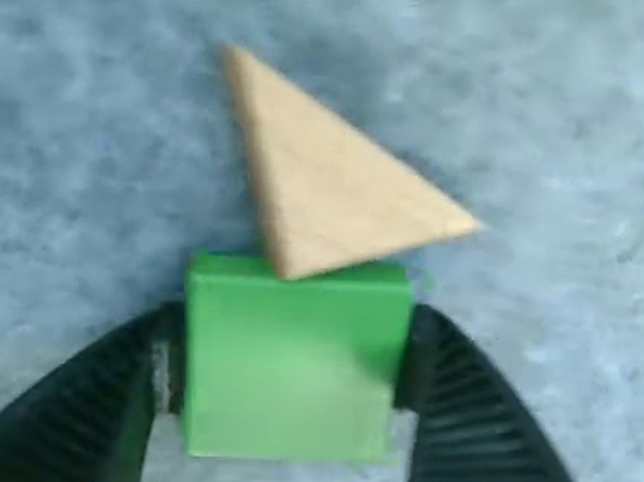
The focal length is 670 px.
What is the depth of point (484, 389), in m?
0.096
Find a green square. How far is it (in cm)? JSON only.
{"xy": [286, 376], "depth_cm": 10.6}
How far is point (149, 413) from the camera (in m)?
0.108
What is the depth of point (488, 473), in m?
0.084
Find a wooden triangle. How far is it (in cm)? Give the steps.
Position in the image: (330, 175)
Opposite edges: (266, 255), (357, 130)
Span in the image = √((357 − 266)² + (255 − 130)²) = 155 px
Real span ≈ 2.4 cm
Distance = focal length × real span / span in the image = 670 × 2.4 / 155 = 10.4 cm
